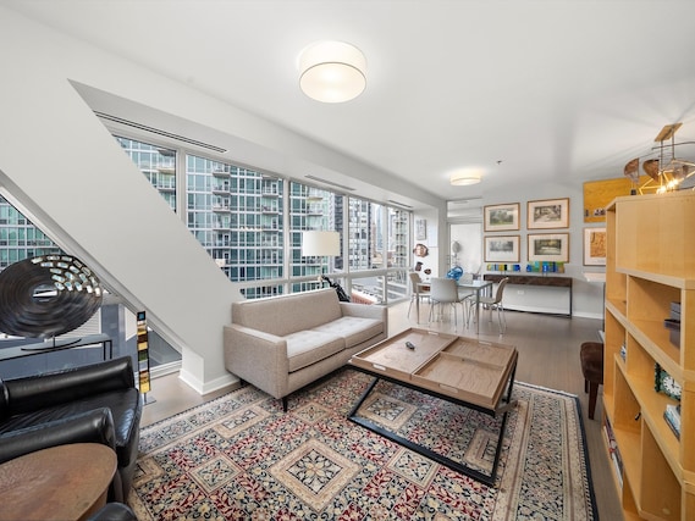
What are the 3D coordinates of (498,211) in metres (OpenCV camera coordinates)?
(3.41, -1.10, 6.37)

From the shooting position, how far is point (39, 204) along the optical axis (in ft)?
5.64

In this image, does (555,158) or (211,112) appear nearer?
(211,112)

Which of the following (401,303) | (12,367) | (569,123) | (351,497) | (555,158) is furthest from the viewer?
(401,303)

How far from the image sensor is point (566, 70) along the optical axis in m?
2.17

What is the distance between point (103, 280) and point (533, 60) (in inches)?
151

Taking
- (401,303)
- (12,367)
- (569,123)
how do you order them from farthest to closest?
1. (401,303)
2. (569,123)
3. (12,367)

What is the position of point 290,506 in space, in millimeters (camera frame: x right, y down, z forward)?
(-298, 1267, 1423)

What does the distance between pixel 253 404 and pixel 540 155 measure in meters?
4.83

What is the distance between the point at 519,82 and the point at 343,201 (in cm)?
339

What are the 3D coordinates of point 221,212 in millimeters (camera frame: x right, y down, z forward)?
(-1502, -566, 3277)

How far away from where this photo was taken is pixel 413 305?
22.1 ft

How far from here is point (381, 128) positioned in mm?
3162

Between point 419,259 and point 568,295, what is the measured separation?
10.7 feet

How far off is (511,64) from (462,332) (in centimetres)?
366

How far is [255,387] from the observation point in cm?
260

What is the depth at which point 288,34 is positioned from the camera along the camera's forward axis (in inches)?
70.3

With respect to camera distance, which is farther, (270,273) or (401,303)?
(401,303)

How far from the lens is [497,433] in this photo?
6.59 feet

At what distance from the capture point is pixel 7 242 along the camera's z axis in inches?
85.3

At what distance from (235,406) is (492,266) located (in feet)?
20.1

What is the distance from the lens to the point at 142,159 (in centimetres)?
276
